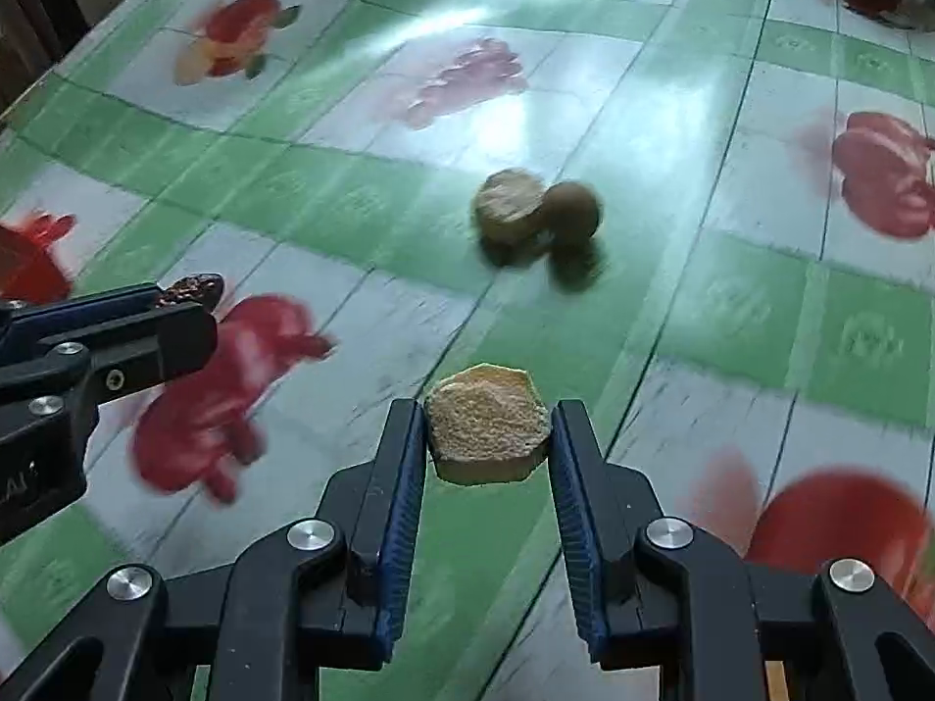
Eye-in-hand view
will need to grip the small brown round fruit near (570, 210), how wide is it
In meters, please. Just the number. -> 0.021
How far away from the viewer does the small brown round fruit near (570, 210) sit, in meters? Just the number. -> 0.204
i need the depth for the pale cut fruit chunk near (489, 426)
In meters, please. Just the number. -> 0.116
